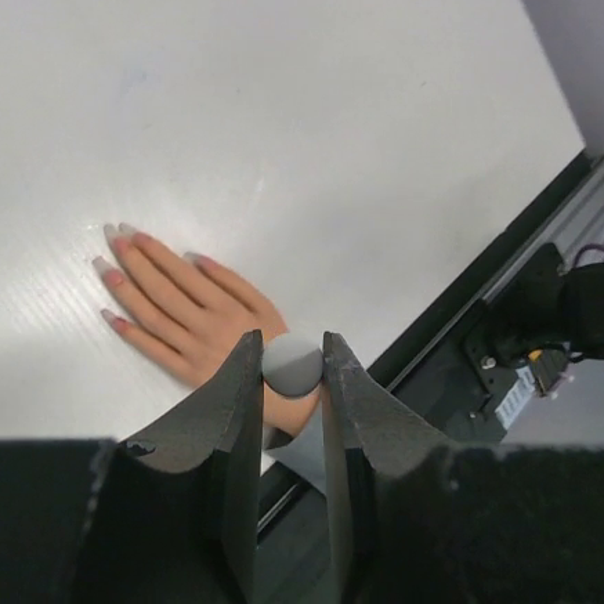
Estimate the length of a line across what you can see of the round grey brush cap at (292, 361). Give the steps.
Real size: about 1.6 cm
Edges: (292, 333), (292, 397)
Size in pixels = 397 - 333 = 64 px
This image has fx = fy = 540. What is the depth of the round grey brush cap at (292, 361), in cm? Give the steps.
Depth = focal length * real size / size in pixels = 540 * 1.6 / 64 = 13.5 cm
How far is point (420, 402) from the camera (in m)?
0.51
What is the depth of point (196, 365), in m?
0.38
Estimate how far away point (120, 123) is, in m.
0.39
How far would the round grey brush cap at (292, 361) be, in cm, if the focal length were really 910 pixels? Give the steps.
Depth = focal length * real size / size in pixels = 910 * 1.6 / 64 = 22.8 cm
